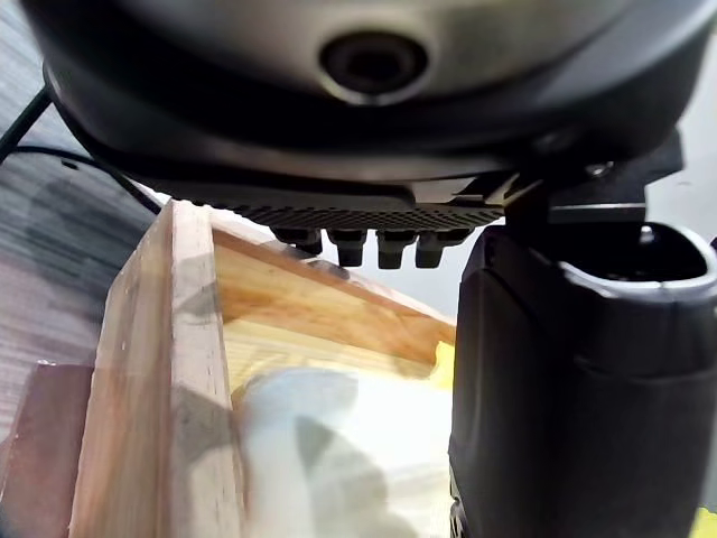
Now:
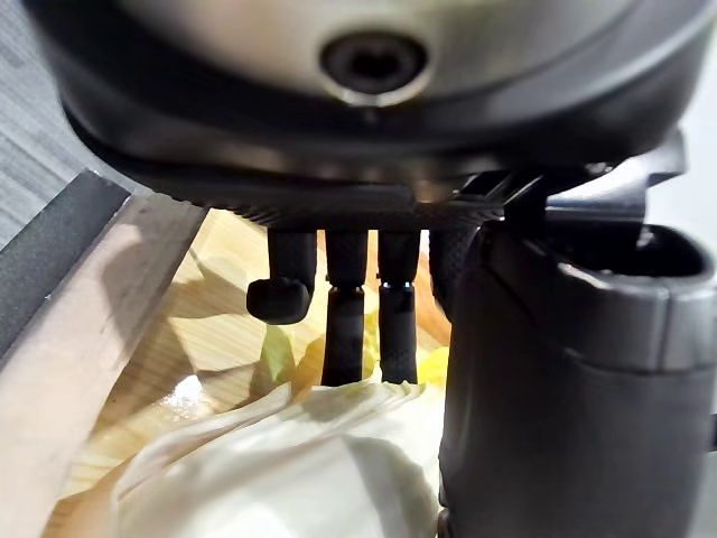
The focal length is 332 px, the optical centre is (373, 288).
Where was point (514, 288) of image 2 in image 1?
on the gripper
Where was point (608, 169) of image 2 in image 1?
moved
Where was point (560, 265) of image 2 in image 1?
on the gripper
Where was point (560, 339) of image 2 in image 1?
on the gripper
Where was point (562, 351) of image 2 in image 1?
on the gripper
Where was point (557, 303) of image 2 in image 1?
on the gripper
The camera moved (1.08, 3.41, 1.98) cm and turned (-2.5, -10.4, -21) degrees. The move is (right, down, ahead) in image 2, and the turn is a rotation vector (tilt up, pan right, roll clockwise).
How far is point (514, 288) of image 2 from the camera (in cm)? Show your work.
Match in image 1: it moves with the camera, so can't triangulate
Depth ≈ 5.4 cm
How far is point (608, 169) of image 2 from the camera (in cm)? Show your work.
Match in image 1: it moved, so can't triangulate
Depth ≈ 5.2 cm
